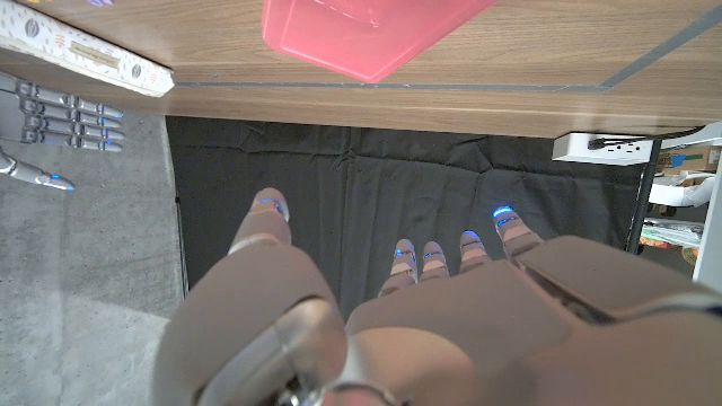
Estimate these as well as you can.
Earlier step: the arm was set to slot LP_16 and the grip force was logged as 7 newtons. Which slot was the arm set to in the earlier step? The arm was set to slot LP_16.
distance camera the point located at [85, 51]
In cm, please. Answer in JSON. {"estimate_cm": 35.9}
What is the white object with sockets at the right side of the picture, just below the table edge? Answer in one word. Outlet
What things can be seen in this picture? Robot hands, table, pink plastic object, patterned white box, black cloth, power strip, concrete floor
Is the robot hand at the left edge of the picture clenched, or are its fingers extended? Fingers extended
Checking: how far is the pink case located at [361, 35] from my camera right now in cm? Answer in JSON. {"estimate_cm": 20.8}
